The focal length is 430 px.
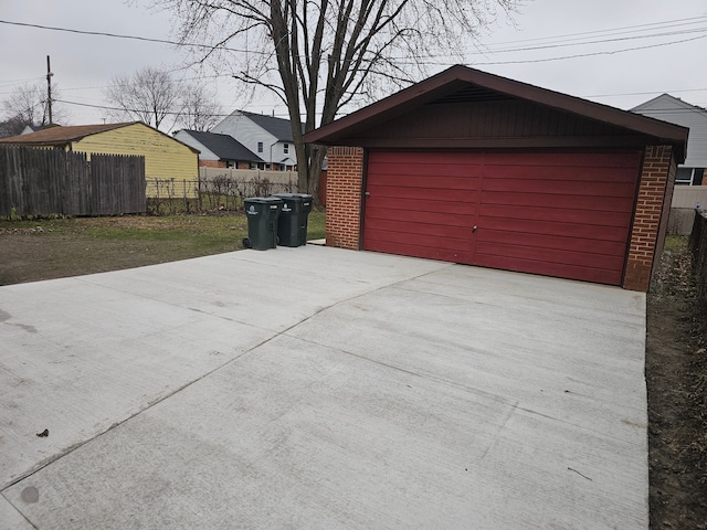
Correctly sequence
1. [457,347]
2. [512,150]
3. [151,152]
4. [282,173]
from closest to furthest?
[457,347] → [512,150] → [151,152] → [282,173]

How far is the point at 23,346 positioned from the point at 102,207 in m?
11.8

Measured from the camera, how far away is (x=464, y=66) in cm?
704

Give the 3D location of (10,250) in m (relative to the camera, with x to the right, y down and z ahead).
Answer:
(-6.50, -0.28, 8.16)

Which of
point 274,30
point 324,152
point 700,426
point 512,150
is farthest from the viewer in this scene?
point 324,152

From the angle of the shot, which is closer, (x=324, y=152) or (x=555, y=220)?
(x=555, y=220)

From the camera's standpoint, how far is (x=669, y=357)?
434 cm

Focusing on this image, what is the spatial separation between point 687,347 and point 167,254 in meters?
8.14

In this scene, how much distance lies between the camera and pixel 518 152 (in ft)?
24.9

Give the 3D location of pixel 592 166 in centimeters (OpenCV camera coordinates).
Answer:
(389, -161, 700)

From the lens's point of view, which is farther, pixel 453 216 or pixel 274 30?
pixel 274 30

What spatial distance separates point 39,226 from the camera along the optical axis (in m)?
11.3

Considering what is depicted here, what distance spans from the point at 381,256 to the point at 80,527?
743 centimetres

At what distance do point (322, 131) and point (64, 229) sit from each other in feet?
24.6

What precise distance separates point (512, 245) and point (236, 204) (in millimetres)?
14410

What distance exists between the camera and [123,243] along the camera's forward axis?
9430mm

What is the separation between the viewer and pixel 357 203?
370 inches

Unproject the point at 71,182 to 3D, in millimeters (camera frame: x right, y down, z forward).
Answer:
(-8434, -2459, 12852)

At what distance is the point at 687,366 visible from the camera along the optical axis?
4098 mm

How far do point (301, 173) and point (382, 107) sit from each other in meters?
10.8

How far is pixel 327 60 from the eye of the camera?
58.1 feet

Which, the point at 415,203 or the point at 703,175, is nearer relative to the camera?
the point at 415,203

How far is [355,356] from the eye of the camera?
373 centimetres
